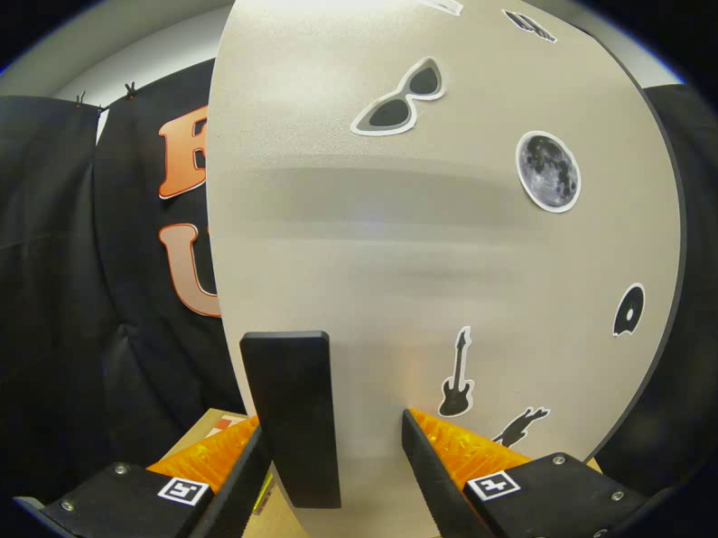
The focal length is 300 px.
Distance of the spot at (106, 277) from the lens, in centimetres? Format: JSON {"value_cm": 68.2}
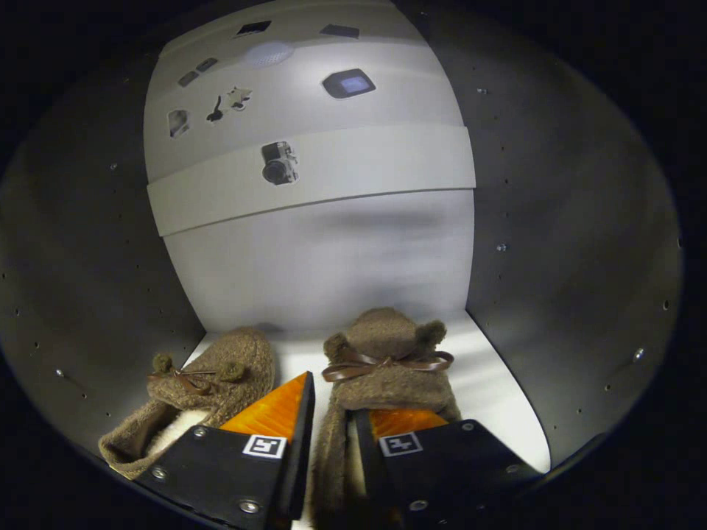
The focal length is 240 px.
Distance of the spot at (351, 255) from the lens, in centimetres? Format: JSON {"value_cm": 22.9}
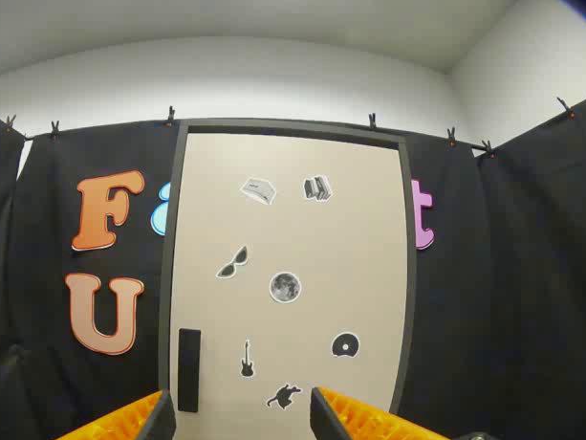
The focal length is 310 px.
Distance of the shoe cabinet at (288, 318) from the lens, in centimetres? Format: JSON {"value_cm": 40.6}
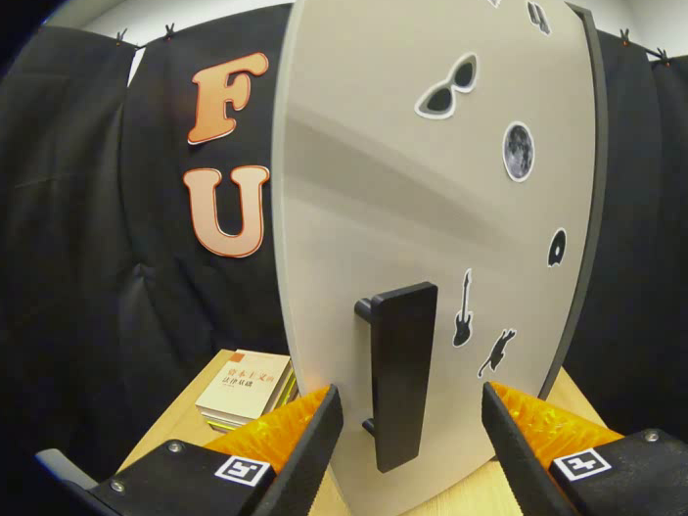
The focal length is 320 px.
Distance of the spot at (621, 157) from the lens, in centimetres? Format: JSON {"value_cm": 63.2}
